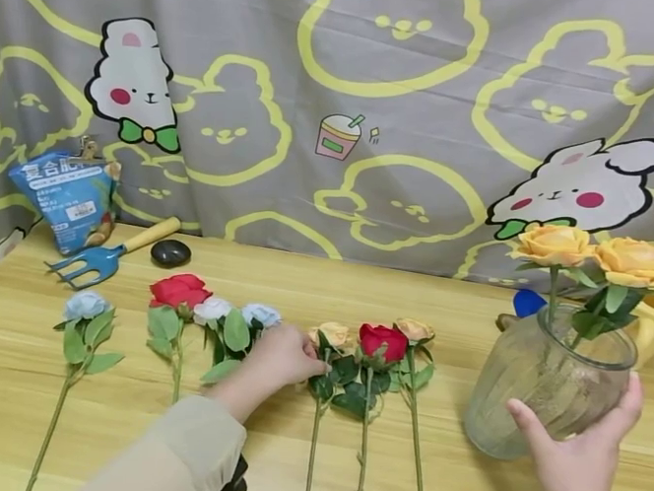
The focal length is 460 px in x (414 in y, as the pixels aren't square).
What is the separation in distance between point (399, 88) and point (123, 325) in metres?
0.466

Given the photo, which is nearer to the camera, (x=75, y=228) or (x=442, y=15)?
(x=442, y=15)

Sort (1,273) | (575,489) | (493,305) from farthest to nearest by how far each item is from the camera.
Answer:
(493,305), (1,273), (575,489)

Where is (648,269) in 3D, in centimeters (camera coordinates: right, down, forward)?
(24.6, 2.0, 38.2)

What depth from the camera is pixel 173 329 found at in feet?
1.737

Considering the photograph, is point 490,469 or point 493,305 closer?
point 490,469

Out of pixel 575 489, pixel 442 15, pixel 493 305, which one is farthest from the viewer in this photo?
pixel 493 305

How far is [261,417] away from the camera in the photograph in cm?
49.1

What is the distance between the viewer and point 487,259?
725mm

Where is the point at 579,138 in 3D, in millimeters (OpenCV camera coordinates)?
(290, -139, 560)

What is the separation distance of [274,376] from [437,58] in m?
0.421

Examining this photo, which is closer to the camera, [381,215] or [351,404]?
[351,404]

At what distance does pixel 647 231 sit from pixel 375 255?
34.9cm

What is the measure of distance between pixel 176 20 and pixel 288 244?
38.1 centimetres

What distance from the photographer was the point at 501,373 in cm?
45.2

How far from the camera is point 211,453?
1.136 feet

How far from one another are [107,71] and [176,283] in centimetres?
32.5

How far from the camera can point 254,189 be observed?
2.171ft

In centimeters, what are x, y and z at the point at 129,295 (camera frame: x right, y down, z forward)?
(-26.6, 7.6, 59.5)

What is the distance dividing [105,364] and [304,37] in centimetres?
47.1

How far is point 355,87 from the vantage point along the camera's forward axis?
545 mm

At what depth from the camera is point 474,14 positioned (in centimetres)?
49.5

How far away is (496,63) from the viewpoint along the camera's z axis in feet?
1.745
